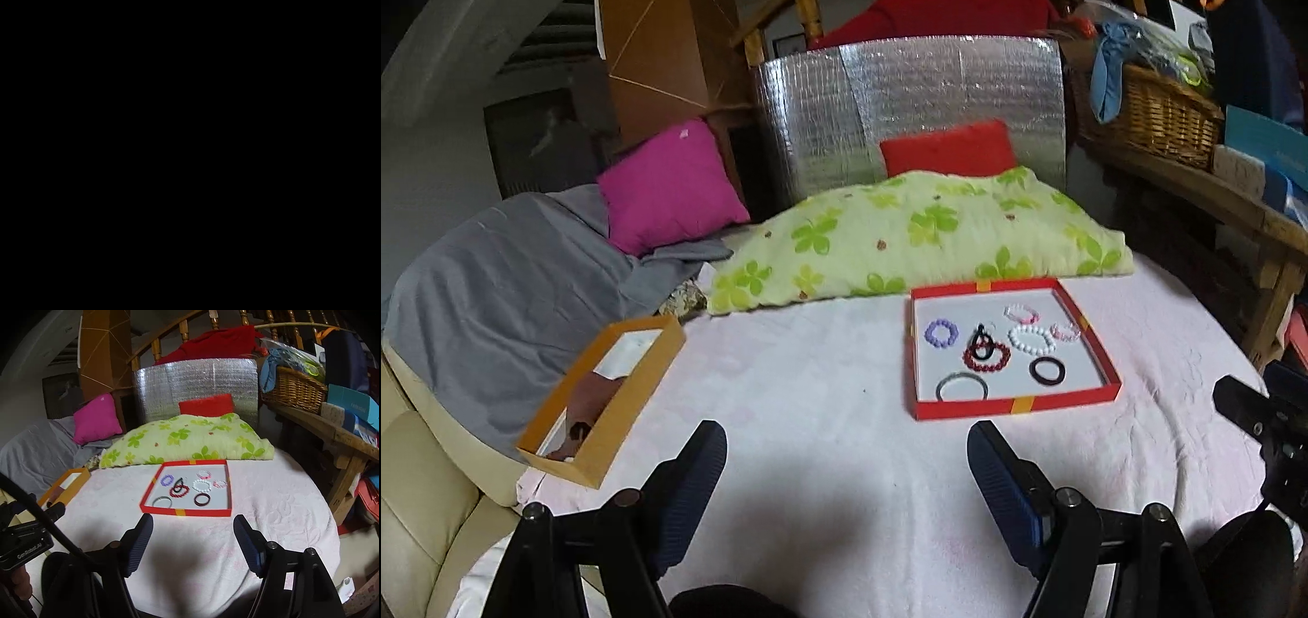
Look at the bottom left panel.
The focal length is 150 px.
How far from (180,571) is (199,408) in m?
1.033

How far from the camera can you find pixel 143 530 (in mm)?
96

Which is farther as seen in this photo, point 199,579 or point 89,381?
point 89,381

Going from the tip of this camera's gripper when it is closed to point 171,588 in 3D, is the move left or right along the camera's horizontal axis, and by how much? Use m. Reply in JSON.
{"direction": "left", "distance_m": 0.044}

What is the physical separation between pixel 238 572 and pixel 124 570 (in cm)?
27.9

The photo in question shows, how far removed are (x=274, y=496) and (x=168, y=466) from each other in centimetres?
43.9

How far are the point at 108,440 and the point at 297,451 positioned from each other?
1.397 m

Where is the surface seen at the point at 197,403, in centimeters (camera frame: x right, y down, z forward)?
(4.0, -55.7, 100.8)

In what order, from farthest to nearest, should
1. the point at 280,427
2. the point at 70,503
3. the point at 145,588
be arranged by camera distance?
1. the point at 280,427
2. the point at 70,503
3. the point at 145,588

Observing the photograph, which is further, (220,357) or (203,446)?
(220,357)

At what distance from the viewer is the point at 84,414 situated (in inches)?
31.84

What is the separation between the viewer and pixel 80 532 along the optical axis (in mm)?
357

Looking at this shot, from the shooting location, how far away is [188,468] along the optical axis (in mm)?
594

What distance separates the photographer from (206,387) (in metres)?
0.967

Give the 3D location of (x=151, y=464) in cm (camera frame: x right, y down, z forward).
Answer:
(-19.3, -6.2, 68.7)

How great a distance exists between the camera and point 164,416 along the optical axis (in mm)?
1161

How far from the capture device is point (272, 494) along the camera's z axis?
430mm

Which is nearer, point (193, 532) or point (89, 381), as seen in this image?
point (193, 532)

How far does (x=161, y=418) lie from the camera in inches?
46.19

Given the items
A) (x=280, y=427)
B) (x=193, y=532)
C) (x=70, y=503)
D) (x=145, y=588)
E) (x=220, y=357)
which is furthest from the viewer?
(x=280, y=427)

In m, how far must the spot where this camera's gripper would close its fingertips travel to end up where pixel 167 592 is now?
0.234

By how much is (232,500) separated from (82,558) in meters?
0.424

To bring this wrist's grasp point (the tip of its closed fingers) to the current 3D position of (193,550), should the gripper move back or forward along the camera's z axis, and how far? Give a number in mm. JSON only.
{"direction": "forward", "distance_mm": 180}

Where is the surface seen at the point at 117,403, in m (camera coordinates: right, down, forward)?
(-0.584, -0.571, 0.923)

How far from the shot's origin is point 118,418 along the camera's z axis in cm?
97.0

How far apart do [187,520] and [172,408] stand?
3.304 ft

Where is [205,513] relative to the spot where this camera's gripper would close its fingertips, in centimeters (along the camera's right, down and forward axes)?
(3.7, 6.1, 25.1)
